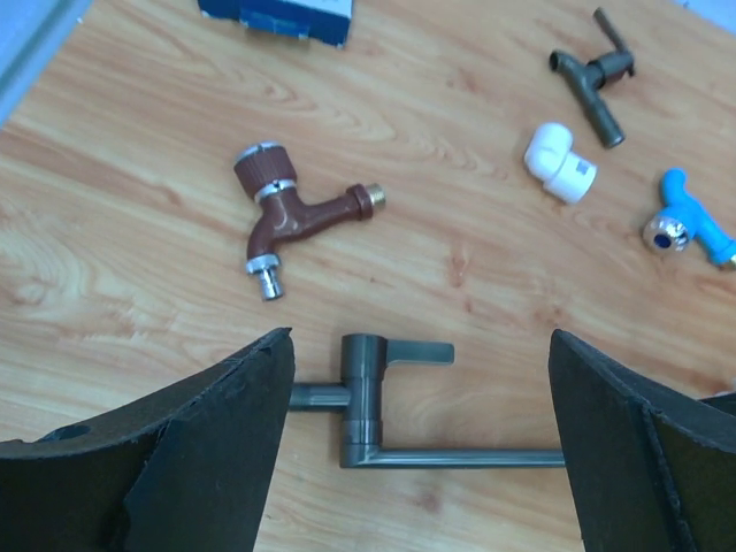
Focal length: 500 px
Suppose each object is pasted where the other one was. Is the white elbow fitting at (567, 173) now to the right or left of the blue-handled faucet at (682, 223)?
Right.
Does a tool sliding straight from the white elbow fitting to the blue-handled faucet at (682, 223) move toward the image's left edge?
No.
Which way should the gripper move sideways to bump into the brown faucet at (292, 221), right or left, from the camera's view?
Left.
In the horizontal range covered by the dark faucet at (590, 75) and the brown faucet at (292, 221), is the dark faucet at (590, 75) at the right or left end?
Right.
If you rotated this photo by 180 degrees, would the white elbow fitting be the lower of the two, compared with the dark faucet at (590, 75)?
No.
